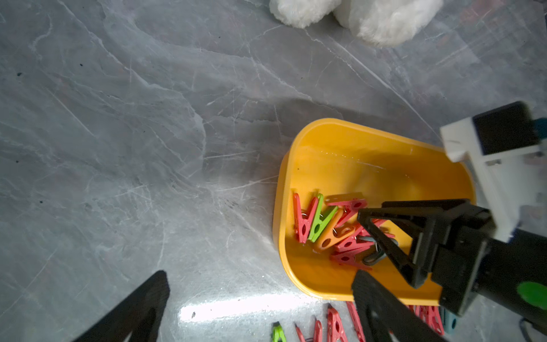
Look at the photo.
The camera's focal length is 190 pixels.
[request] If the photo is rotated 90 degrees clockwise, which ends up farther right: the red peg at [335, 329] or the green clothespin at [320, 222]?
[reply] The green clothespin
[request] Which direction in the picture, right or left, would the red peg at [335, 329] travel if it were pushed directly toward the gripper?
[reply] Left
